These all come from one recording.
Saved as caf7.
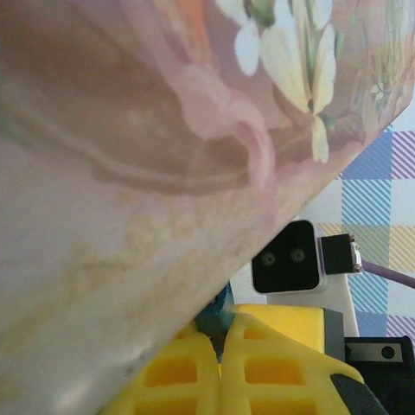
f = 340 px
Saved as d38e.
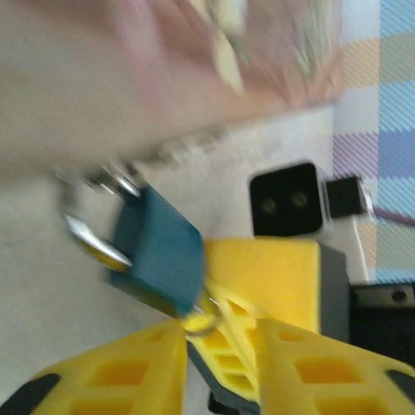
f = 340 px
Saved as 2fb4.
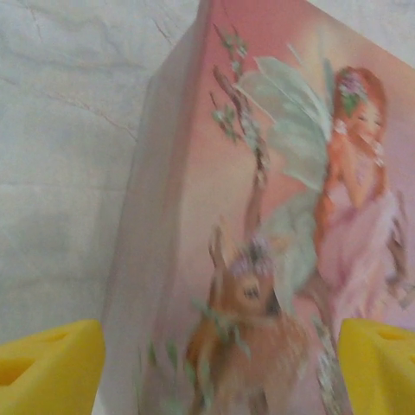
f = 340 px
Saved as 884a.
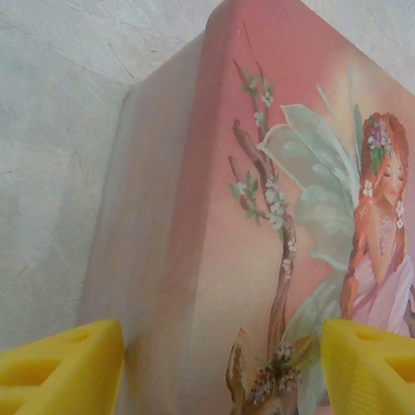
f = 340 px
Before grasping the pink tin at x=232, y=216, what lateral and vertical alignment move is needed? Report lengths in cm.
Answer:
0.3cm to the right, 3.4cm up
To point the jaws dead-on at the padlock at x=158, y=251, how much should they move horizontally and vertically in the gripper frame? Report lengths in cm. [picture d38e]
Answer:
1.5cm to the left, 2.6cm up
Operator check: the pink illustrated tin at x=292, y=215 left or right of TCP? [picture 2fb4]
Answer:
right
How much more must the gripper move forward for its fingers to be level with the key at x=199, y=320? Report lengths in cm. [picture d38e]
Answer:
around 1.1cm
